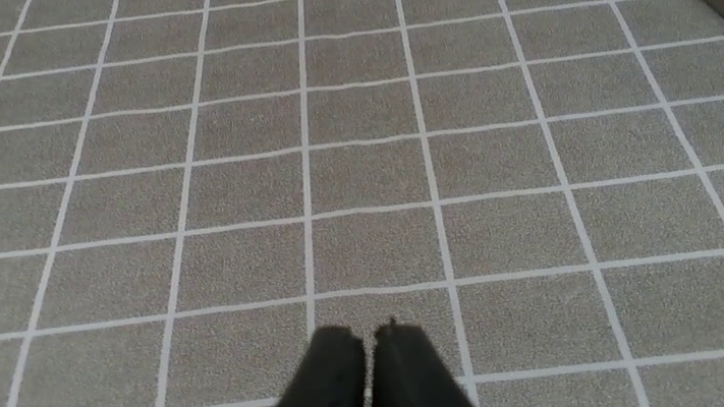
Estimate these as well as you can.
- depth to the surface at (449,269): 31.1 centimetres
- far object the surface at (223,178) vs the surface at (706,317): The surface at (223,178)
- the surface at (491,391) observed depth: 27.5 centimetres
